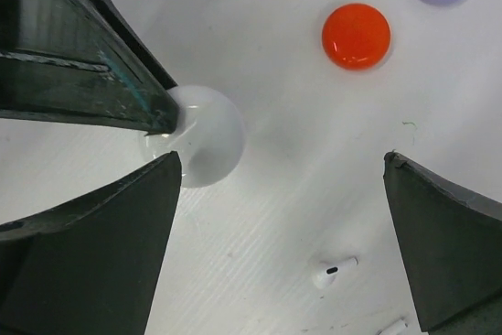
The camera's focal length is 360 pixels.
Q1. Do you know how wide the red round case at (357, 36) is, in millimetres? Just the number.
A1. 49

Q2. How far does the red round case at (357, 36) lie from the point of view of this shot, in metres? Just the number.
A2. 0.249

